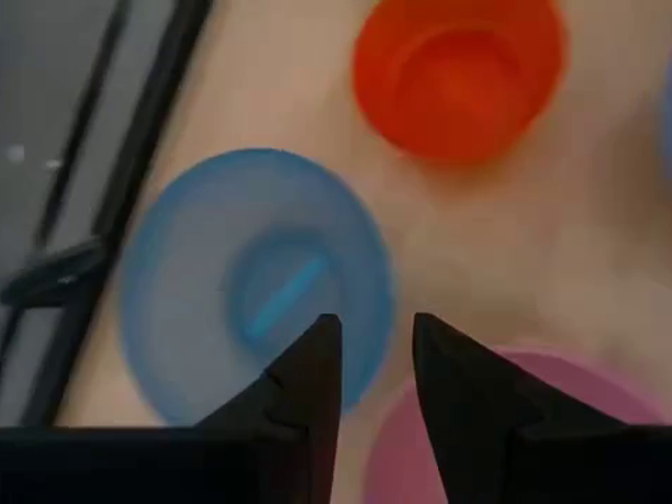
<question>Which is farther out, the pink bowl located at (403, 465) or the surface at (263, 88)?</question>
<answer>the surface at (263, 88)</answer>
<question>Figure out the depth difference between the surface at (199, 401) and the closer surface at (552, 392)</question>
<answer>10.3 inches</answer>
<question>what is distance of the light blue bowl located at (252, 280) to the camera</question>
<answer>12.8 inches</answer>
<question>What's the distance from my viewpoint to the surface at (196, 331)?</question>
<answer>13.2 inches</answer>
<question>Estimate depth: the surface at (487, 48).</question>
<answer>11.3 inches</answer>
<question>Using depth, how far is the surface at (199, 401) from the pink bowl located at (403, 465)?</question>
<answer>6.7 inches</answer>
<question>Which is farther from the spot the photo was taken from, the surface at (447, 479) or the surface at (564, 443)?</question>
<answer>the surface at (447, 479)</answer>
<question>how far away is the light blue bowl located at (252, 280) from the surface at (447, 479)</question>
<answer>10.0 inches</answer>
